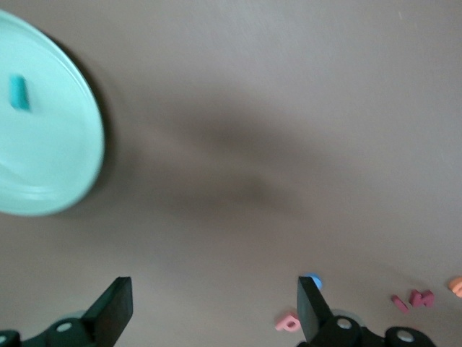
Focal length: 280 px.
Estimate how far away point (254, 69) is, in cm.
26.8
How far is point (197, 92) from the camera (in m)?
0.28
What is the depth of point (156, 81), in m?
0.28
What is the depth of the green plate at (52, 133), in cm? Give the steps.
Physical span ≈ 17.6 cm
Opposite edges: (51, 42), (51, 212)
Apparent span = 212 - 42 = 170 px
Depth = focal length * physical span / apparent span = 280 * 17.6 / 170 = 29.0 cm
